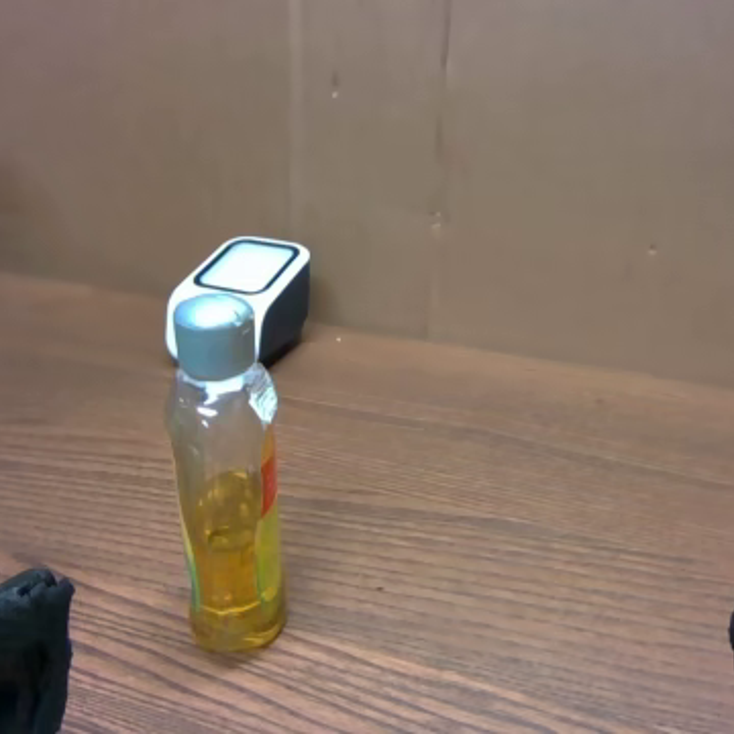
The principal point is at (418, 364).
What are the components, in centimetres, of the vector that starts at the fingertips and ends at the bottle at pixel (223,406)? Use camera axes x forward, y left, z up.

(16.5, 7.6, 1.8)

